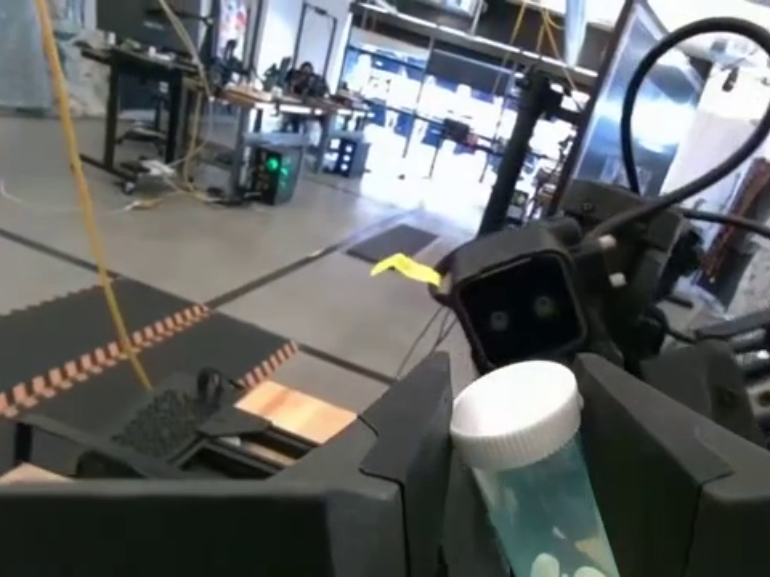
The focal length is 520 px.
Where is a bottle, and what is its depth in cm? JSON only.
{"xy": [517, 407], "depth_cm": 9.1}
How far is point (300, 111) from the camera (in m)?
4.907
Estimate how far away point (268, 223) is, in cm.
404.2
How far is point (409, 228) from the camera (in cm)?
506.9
